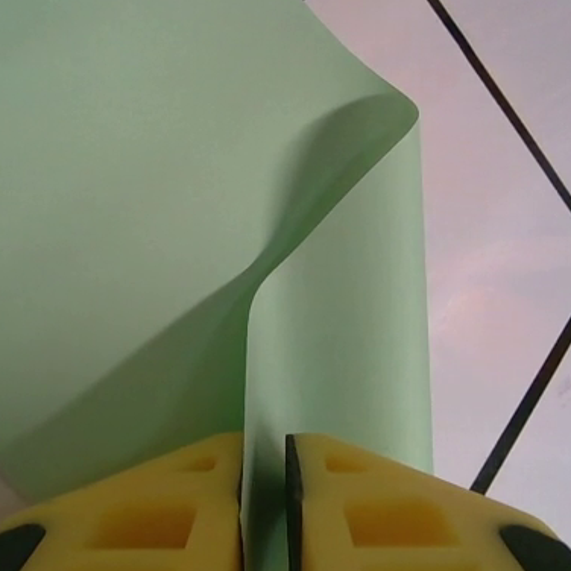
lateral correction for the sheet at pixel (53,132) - Left
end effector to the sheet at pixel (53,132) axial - 23 mm
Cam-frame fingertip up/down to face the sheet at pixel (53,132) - Up
